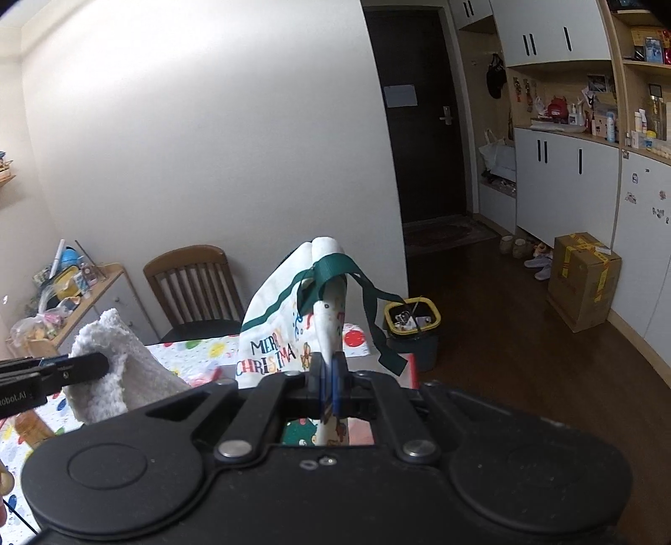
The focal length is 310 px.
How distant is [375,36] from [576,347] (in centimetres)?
278.0

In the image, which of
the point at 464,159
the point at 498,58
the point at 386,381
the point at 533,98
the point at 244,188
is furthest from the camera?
the point at 464,159

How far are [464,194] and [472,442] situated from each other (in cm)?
321.5

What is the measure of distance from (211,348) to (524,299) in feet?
5.931

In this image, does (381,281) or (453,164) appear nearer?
(381,281)

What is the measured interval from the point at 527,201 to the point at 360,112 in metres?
1.601

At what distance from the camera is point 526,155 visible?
175.3 cm

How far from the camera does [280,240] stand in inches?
50.61

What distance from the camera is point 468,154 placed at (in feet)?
8.375

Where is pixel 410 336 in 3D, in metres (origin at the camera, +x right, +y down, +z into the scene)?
(0.354, 0.220, 1.312)

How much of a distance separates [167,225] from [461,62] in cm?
269.7

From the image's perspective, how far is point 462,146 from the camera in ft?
8.446

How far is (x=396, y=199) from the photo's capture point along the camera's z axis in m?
1.238

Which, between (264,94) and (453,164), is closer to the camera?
(264,94)

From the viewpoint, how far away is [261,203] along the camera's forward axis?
47.30 inches

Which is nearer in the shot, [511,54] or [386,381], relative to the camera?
[386,381]

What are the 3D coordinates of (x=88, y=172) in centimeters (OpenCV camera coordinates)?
(-108.5, -51.0, 102.5)

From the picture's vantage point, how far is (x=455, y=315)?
67.91 inches

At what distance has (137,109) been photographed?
0.939 metres

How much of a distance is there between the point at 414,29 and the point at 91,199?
9.282 feet

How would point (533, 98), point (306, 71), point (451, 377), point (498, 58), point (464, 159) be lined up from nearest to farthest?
point (306, 71)
point (451, 377)
point (533, 98)
point (498, 58)
point (464, 159)

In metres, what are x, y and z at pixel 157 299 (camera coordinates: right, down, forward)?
(-0.806, 0.065, 1.310)

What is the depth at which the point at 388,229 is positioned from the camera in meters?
1.298
